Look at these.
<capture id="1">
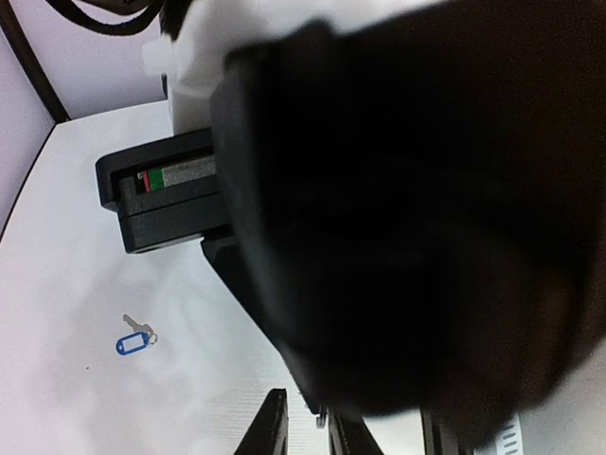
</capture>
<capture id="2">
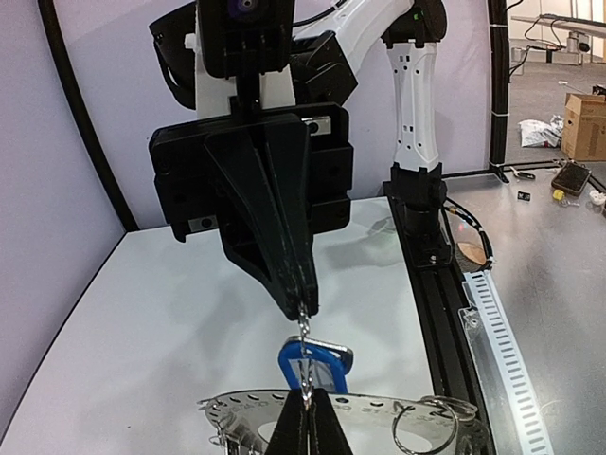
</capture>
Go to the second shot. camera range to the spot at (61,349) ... 50.4 cm.
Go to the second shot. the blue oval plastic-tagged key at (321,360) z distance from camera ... 10.5 cm.
